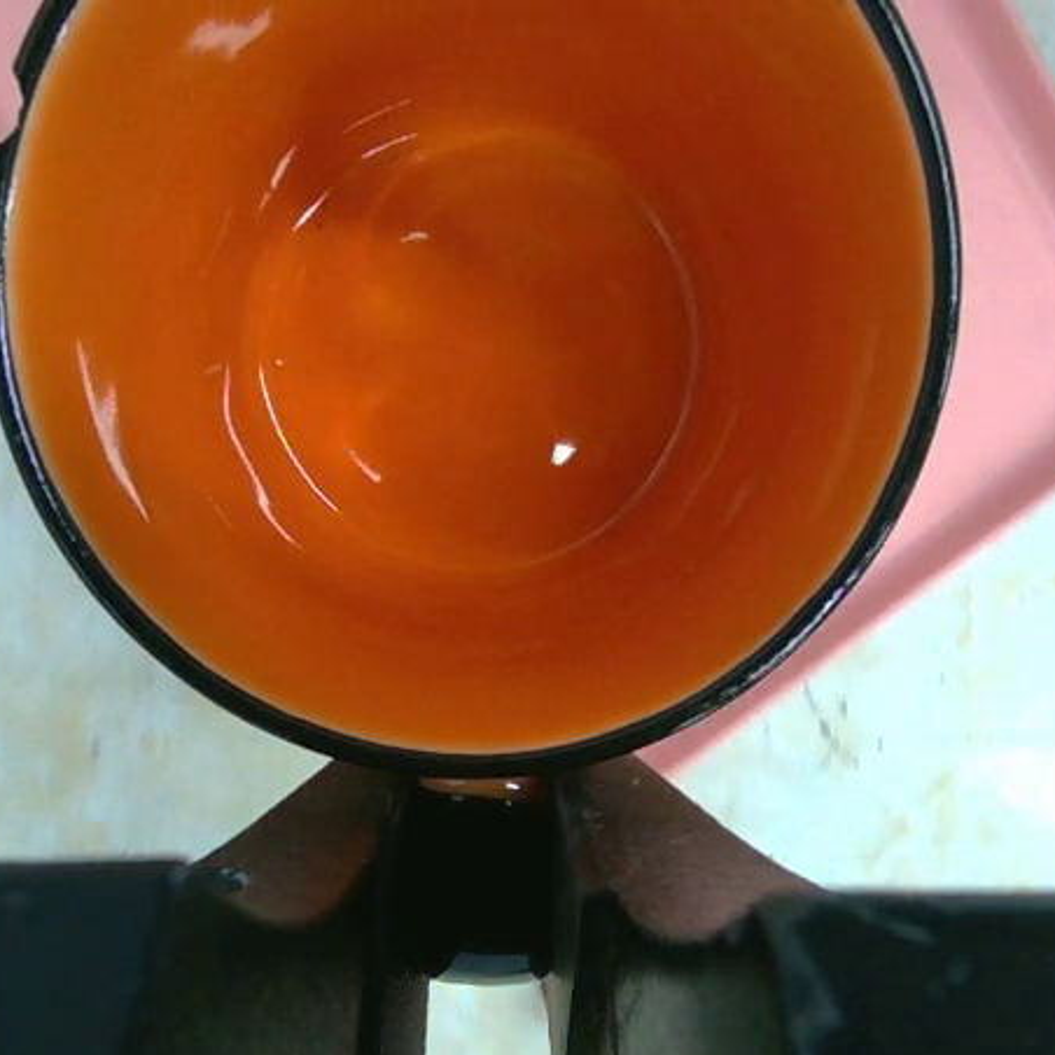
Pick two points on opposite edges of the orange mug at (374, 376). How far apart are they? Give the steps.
Actual size ≈ 8.3 cm
Edges: (22, 376), (916, 376)
Apparent size = 916 - 22 = 894 px
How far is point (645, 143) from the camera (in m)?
0.127
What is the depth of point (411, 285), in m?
0.142
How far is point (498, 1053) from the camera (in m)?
0.273
